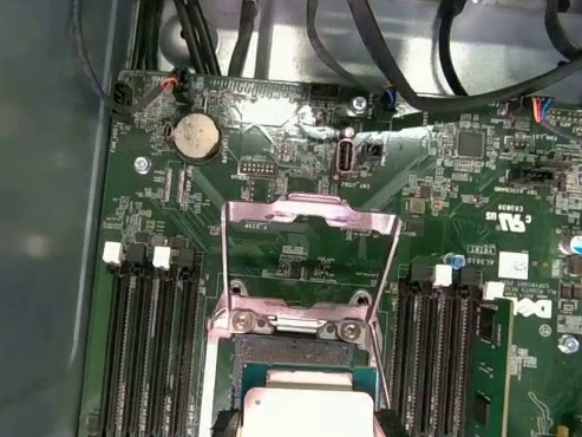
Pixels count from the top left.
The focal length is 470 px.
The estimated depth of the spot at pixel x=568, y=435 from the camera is 0.192 m.
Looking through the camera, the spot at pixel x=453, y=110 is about 0.205 m away.
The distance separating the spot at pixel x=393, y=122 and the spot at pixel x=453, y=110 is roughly 0.026 m.
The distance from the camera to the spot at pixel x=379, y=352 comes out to 0.201 m.
